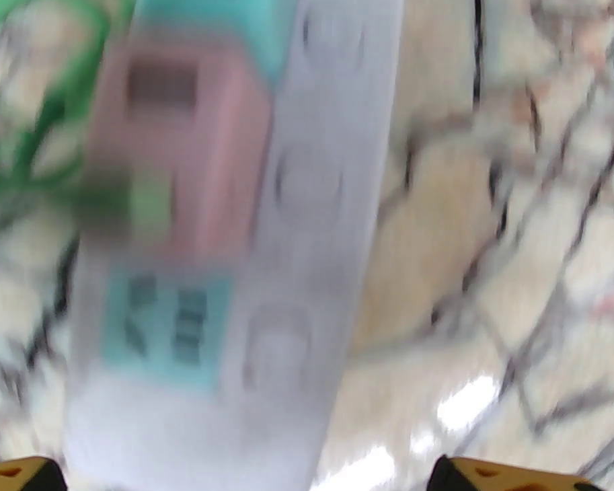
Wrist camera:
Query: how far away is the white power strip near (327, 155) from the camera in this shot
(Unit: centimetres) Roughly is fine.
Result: The camera is 11 centimeters from the white power strip near (327, 155).
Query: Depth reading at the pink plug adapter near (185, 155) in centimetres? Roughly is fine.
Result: About 7 centimeters from the camera.
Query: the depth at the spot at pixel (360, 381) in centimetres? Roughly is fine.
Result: It's about 15 centimeters away.
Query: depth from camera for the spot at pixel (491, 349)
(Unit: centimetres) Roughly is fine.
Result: 15 centimeters.
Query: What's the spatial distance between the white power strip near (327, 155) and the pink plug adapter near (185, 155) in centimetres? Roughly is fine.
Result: About 5 centimeters.
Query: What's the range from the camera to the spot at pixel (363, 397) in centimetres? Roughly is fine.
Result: Looks like 15 centimeters.
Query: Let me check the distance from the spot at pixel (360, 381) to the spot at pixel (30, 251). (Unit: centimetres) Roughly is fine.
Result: 13 centimeters
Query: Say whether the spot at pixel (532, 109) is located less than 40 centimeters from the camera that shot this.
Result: Yes
